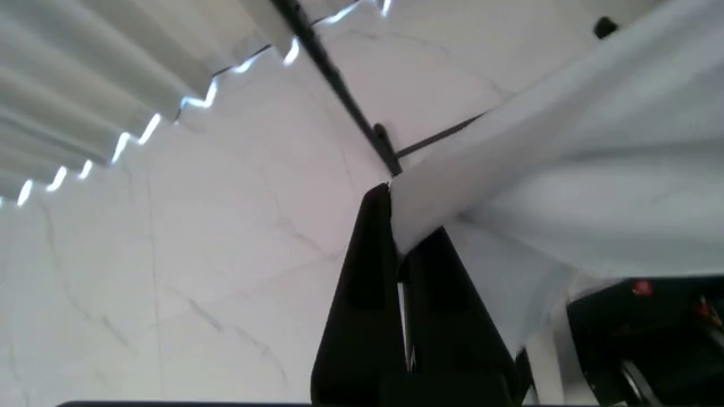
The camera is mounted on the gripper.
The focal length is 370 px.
- I need to know which of the spot at (79, 235) and the spot at (121, 40) is farther from the camera.
- The spot at (79, 235).
- If you measured straight from the spot at (412, 98) to the spot at (533, 46) with a ruler, what would you get?
- About 0.40 m.
- What's the distance from my viewpoint to the spot at (533, 46)?
- About 1.16 m.
- If I drew a straight line from the spot at (169, 309) to the spot at (121, 40), how long would it be?
- About 0.91 m.
- How far off is the spot at (169, 309) from whoever took this picture?
- About 1.28 m.
- Report the depth value at the spot at (327, 143).
- About 1.29 m.
- Checking: how far is the spot at (412, 98) from my camera right now?
- About 1.23 m.
- Compute the depth of the spot at (51, 77) in camera coordinates.
- About 1.24 m.
